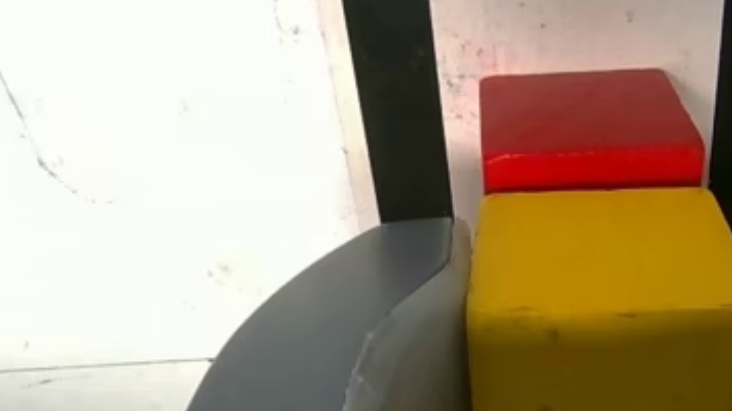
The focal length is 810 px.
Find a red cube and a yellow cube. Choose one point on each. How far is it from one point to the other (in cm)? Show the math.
Red cube: pixel (591, 128), depth ≈ 15.1 cm
Yellow cube: pixel (607, 346), depth ≈ 10.6 cm
Difference across the image ≈ 3.9 cm
Depth difference = 15.1 − 10.6 = 4.5 cm
Distance = √(difference across the image² + depth difference²) = √(3.9² + 4.5²) = 6.0 cm
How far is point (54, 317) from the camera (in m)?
0.215
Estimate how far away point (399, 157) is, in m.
0.187
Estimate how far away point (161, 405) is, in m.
0.234
